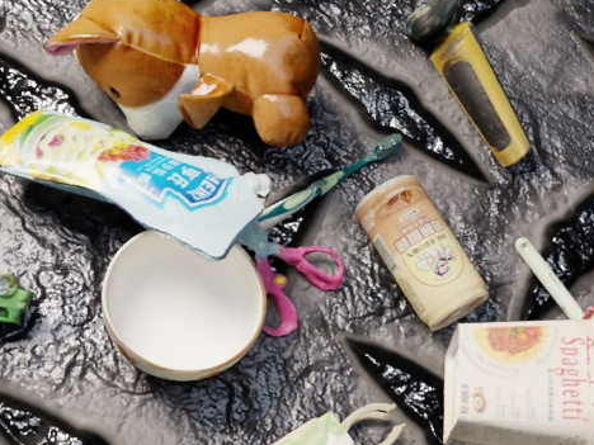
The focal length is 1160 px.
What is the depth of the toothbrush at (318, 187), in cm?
93.4
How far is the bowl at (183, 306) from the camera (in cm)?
83.2
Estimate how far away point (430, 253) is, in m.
0.890
